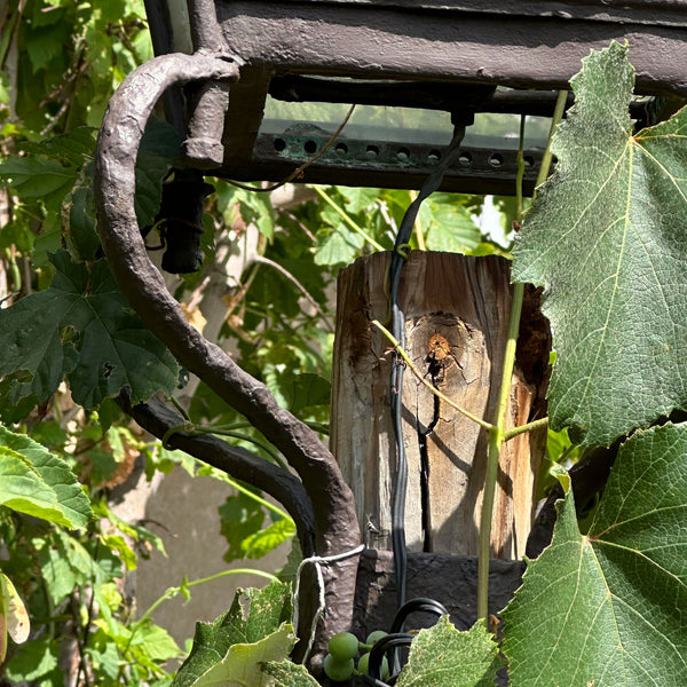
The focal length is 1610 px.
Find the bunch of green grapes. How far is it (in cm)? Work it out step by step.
Position in the image: (348, 654)
Opposite edges: (324, 665), (386, 633)
Size in pixels = √((386 - 324)² + (665 - 633)²) = 70 px
Actual size ≈ 3.6 cm
Depth = focal length · actual size / size in pixels = 1610 · 3.6 / 70 = 82.8 cm
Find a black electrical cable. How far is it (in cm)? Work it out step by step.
Position in the image: (400, 365)
Opposite edges: (400, 606), (455, 125)
Size in pixels = √((455 - 400)² + (606 - 125)²) = 484 px
Actual size ≈ 26.9 cm
Depth = focal length · actual size / size in pixels = 1610 · 26.9 / 484 = 89.5 cm
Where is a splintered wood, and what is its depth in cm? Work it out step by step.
Position in the image: (432, 425)
Opposite edges: (418, 251), (455, 553)
Size in pixels = √((455 - 418)² + (553 - 251)²) = 304 px
Actual size ≈ 17.2 cm
Depth = focal length · actual size / size in pixels = 1610 · 17.2 / 304 = 91.1 cm
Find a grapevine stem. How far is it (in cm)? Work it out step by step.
Position in the image: (505, 388)
Opposite edges: (478, 617), (565, 91)
Size in pixels = √((565 - 478)² + (617 - 91)²) = 533 px
Actual size ≈ 29.0 cm
Depth = focal length · actual size / size in pixels = 1610 · 29.0 / 533 = 87.6 cm
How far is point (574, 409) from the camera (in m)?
0.81
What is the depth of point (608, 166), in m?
0.83
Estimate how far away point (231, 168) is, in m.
0.98
